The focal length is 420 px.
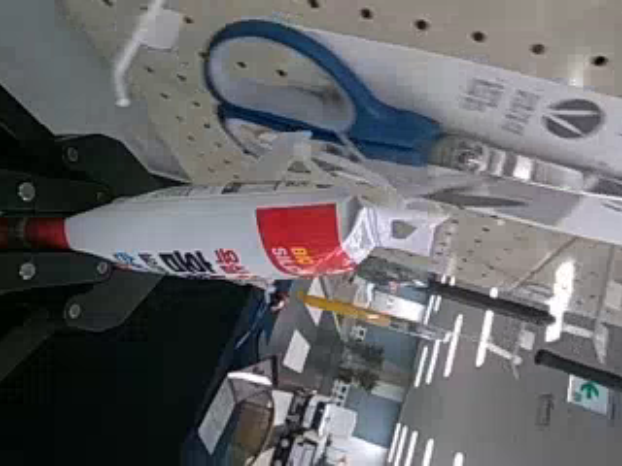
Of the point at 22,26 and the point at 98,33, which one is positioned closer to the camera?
the point at 98,33

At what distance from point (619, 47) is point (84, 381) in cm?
169.7

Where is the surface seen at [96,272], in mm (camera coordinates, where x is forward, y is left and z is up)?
(111, 54, -10)

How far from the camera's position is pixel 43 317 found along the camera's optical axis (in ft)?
0.342

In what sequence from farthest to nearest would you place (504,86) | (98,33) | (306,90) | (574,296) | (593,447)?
(593,447), (574,296), (98,33), (306,90), (504,86)

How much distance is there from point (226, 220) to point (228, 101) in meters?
0.088

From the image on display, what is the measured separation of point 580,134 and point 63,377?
1.721m

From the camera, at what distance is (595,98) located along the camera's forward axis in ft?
0.389

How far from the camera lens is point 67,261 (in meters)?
0.103

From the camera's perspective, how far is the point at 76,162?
11.1cm

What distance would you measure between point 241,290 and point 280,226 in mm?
1582

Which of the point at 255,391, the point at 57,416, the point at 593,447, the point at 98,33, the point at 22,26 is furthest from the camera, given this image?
the point at 593,447

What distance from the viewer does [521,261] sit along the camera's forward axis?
41.3 centimetres

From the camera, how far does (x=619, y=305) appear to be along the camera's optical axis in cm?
42.9

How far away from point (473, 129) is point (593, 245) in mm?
267

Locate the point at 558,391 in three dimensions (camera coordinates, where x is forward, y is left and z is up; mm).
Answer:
(2686, -1669, -1071)

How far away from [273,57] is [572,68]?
172mm

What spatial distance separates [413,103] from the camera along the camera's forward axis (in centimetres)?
14.6

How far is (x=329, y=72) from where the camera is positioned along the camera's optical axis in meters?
0.138

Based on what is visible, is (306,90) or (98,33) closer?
(306,90)

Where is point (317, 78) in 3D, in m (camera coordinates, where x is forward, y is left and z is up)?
(0.150, -0.003, 0.055)

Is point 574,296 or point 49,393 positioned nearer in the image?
point 574,296

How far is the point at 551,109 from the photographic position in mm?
127
